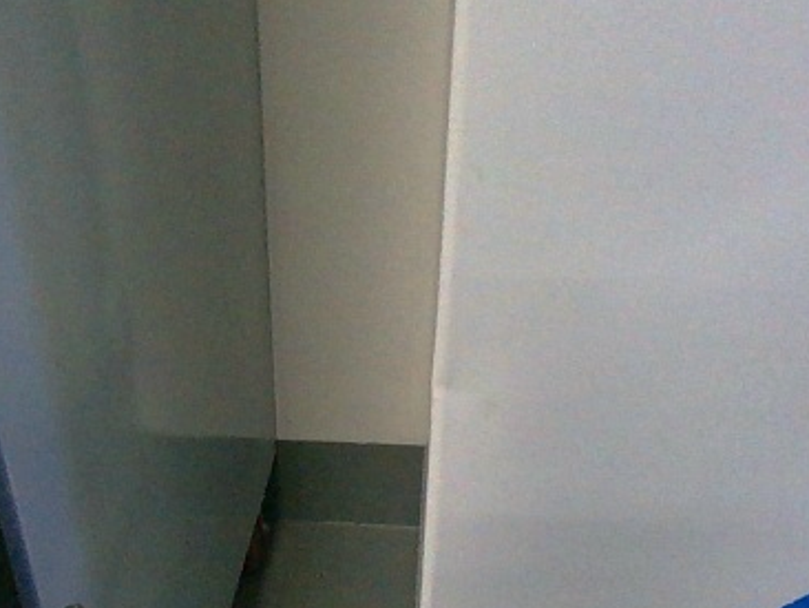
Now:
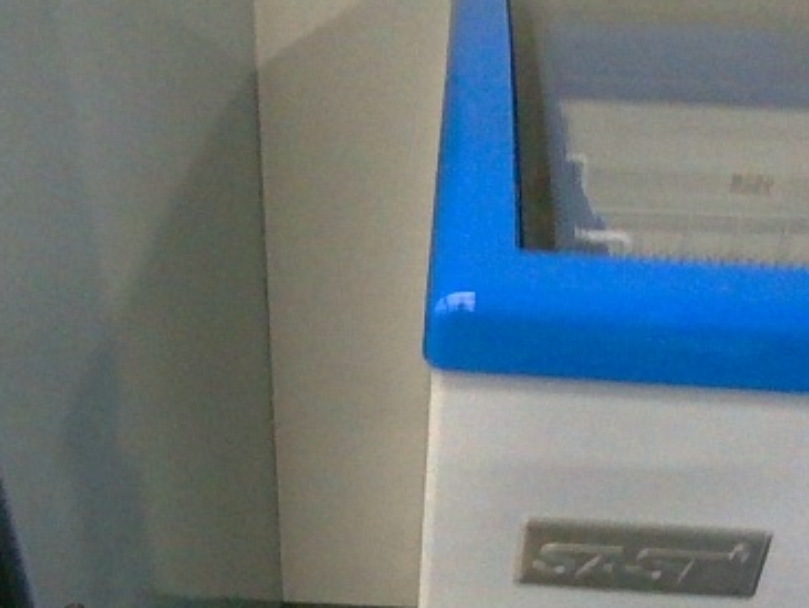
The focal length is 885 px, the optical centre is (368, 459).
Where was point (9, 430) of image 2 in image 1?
[5, 399]
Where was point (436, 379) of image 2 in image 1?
moved
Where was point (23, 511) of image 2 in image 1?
[21, 482]
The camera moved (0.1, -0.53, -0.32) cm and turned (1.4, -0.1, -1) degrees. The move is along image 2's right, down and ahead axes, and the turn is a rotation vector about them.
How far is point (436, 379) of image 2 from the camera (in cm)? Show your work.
Match in image 1: it moved, so can't triangulate
Depth by eye ≈ 23.6 cm
